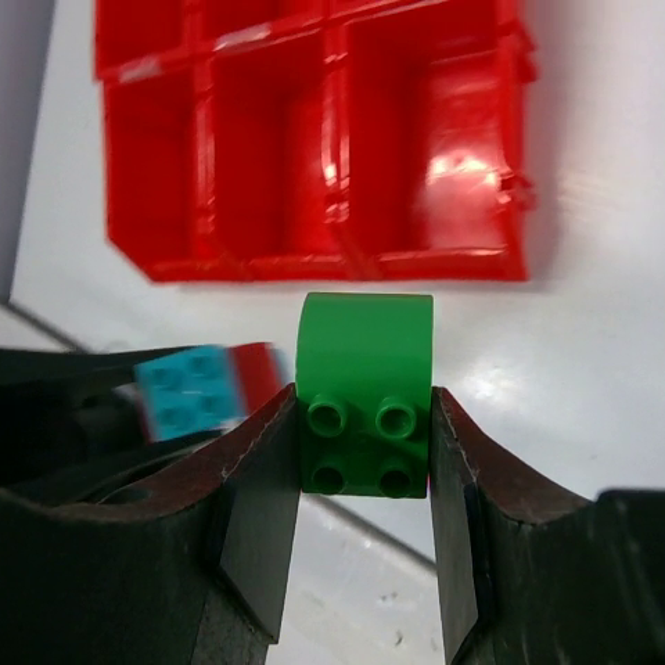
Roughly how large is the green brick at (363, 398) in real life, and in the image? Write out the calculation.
True span ≈ 5.1 cm
Edge pixels: (361, 495), (366, 295)
Span in pixels = √((366 - 361)² + (495 - 295)²) = 200 px
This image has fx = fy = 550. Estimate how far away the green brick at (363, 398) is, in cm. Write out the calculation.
Depth = focal length × true span / span in pixels = 550 × 5.1 / 200 = 14.0 cm
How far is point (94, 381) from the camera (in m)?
0.213
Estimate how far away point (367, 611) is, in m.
0.466
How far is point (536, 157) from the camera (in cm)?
37.9
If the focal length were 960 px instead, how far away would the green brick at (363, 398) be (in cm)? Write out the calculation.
Depth = focal length × true span / span in pixels = 960 × 5.1 / 200 = 24.5 cm
